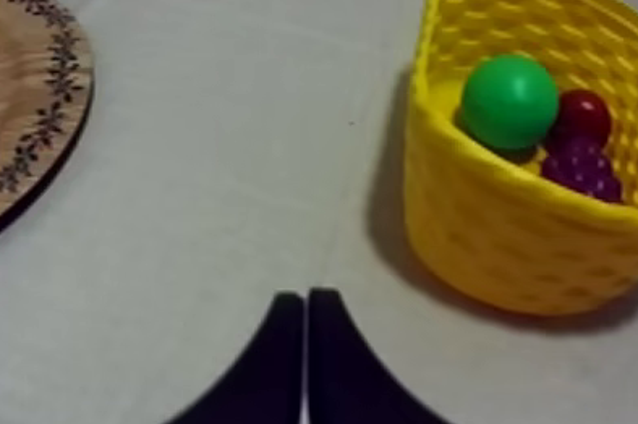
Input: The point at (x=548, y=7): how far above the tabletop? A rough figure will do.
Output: 3 inches
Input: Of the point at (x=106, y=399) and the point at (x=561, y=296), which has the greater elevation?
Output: the point at (x=561, y=296)
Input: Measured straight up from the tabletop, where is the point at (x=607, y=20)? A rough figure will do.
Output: 3 inches
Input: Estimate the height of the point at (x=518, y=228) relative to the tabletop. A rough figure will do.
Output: 3 inches
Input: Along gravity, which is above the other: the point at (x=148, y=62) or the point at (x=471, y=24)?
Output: the point at (x=471, y=24)
